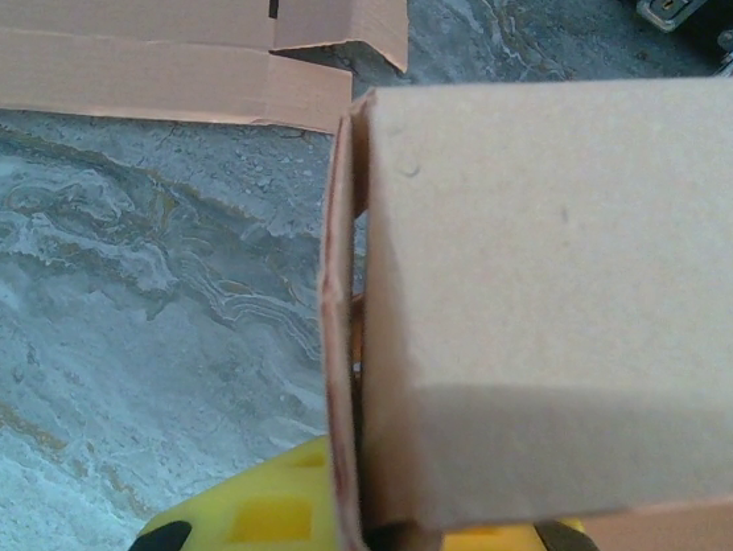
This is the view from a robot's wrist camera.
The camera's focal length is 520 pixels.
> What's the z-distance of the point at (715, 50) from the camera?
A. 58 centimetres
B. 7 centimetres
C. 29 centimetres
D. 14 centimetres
C
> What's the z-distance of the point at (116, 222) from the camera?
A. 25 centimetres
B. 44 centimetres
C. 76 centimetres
A
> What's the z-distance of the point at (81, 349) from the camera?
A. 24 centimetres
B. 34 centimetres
A
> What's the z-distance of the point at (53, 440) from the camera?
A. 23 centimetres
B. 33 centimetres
A
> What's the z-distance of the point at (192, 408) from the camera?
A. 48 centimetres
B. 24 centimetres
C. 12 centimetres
B
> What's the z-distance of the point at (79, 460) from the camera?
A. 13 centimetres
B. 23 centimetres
B
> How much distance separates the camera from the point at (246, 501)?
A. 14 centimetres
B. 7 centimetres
B
